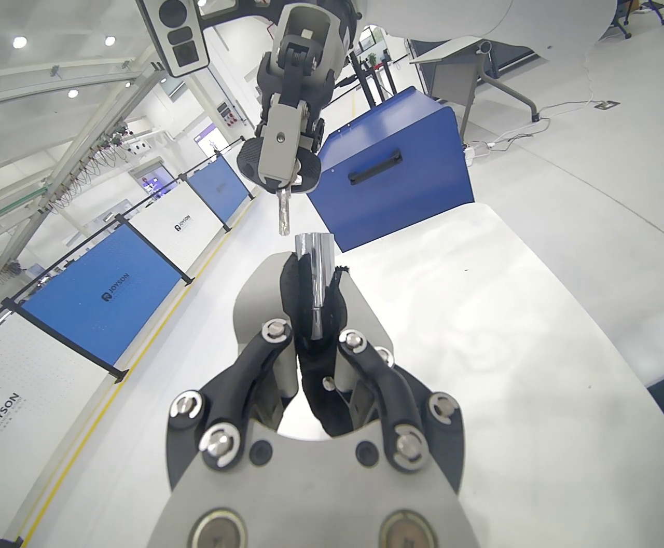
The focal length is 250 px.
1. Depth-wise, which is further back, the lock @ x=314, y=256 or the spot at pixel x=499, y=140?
The spot at pixel x=499, y=140.
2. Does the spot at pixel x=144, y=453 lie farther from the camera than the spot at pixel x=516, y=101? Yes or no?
No.
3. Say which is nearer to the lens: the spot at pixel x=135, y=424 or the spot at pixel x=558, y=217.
The spot at pixel x=558, y=217 is nearer the lens.
